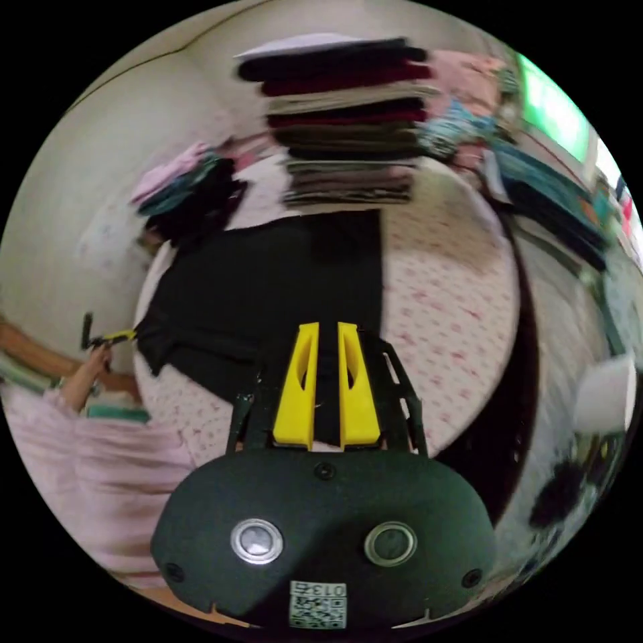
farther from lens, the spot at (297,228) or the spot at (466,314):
spot at (297,228)
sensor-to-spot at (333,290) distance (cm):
34.8
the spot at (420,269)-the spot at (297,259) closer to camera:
spot at (420,269)
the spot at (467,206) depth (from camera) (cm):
34.6
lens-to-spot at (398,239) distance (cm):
35.7
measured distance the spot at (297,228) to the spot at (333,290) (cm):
21.4
